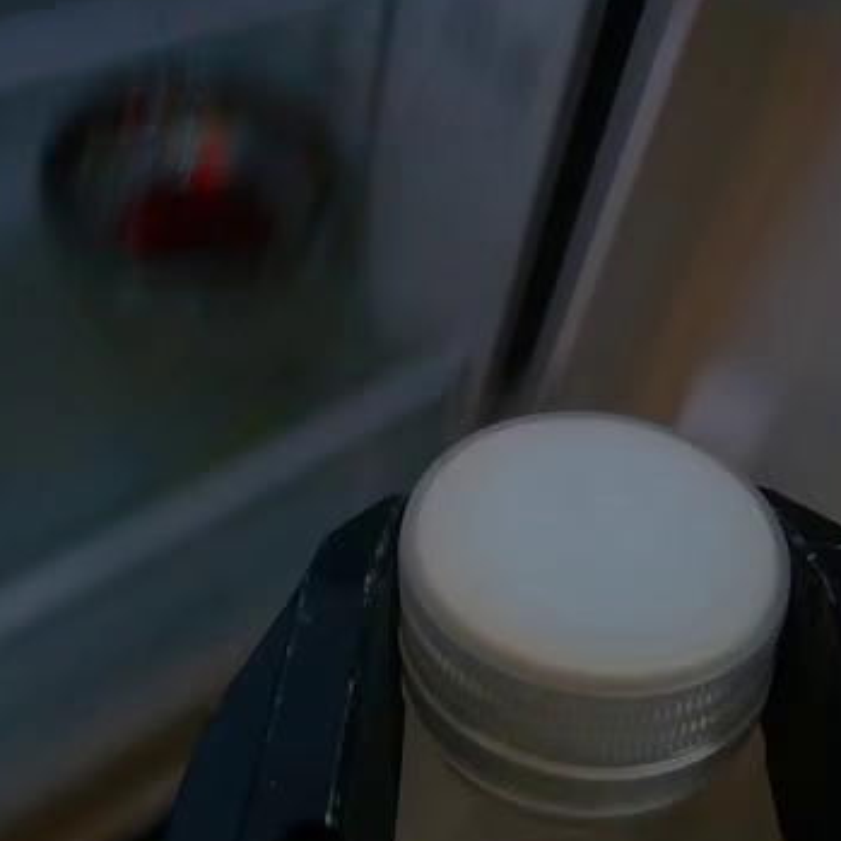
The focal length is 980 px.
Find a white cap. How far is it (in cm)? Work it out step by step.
Location: (596, 577)
Opposite edges: (403, 614), (781, 614)
Span in pixels = 781 - 403 = 378 px
Physical span ≈ 3.2 cm
Depth = focal length × physical span / span in pixels = 980 × 3.2 / 378 = 8.3 cm
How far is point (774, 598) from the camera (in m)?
0.082
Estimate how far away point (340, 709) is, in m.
0.075
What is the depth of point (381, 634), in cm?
8.4
